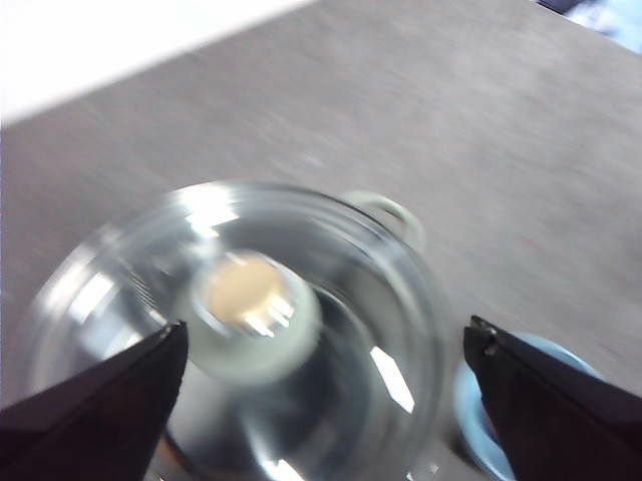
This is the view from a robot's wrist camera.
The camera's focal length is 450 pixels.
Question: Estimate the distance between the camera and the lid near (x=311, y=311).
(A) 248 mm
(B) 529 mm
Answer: A

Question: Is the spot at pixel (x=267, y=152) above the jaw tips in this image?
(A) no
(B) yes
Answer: B

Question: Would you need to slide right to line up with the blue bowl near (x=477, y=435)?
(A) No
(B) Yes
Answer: B

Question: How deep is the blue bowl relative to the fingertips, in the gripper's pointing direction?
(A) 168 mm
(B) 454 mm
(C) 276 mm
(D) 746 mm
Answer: A

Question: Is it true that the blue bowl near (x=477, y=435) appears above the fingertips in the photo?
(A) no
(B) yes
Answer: A

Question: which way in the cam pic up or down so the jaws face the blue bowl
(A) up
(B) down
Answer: B

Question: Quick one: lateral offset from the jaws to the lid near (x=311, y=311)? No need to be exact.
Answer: 9 mm left.

